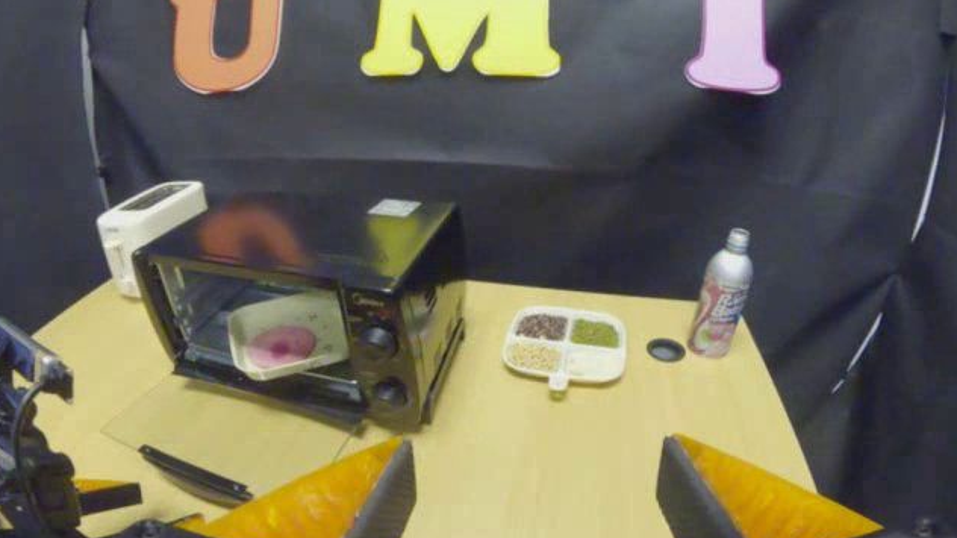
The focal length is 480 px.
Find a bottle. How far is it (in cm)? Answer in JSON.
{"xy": [729, 270], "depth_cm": 58.1}
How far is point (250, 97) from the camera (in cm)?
75.7
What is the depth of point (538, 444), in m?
0.47
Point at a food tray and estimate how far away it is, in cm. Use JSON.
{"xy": [312, 312], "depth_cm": 55.2}
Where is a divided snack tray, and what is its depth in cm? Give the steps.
Position in the image: (561, 346)
Edge pixels: (505, 344), (624, 356)
Size in pixels = sqrt((624 - 505)^2 + (356 - 344)^2) = 120 px
True size: about 15.7 cm
Depth = focal length * true size / size in pixels = 480 * 15.7 / 120 = 62.8 cm
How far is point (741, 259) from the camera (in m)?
0.58
